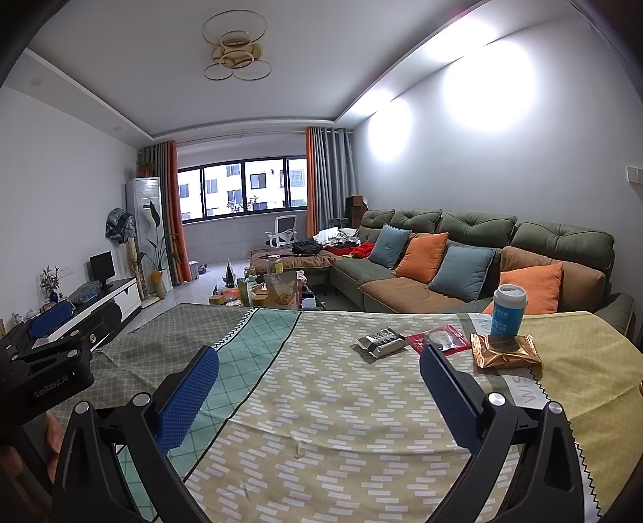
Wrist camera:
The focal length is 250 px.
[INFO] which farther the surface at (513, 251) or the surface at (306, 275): surface at (306, 275)
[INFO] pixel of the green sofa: (477, 229)
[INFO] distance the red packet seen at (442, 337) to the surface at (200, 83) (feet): 9
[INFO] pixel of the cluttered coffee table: (273, 294)
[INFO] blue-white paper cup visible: Y
